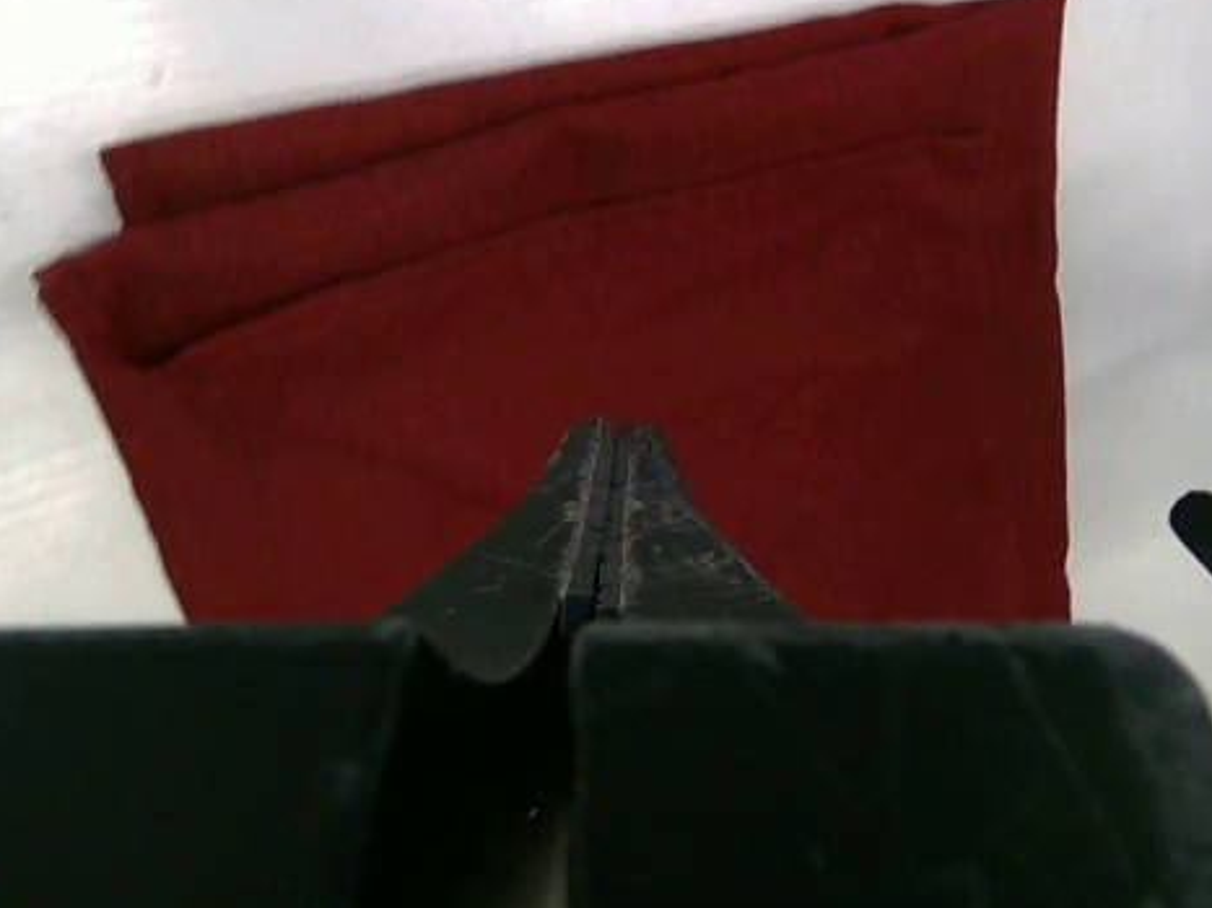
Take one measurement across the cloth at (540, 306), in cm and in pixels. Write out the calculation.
Actual span ~ 26.8 cm
Endpoints: (50, 310), (1055, 302)
Span in the image = sqrt((1055 - 50)**2 + (310 - 302)**2) = 1005 px
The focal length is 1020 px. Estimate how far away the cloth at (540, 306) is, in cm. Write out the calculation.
Depth = focal length * actual span / span in the image = 1020 * 26.8 / 1005 = 27.2 cm
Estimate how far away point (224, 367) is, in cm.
22.8
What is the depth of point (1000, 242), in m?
0.296
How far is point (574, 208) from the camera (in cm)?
24.7
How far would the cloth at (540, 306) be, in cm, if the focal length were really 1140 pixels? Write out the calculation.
Depth = focal length * actual span / span in the image = 1140 * 26.8 / 1005 = 30.4 cm
